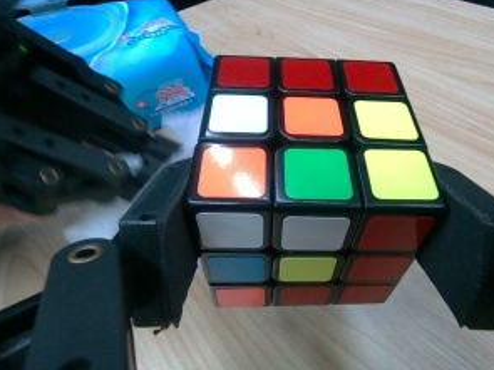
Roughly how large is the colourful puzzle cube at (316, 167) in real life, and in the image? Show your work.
Actual size ≈ 6.6 cm
Opposite edges: (316, 59), (316, 303)
Size in the image = 303 - 59 = 244 px
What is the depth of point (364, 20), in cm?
39.1
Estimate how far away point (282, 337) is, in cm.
16.2
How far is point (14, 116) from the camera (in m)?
0.14
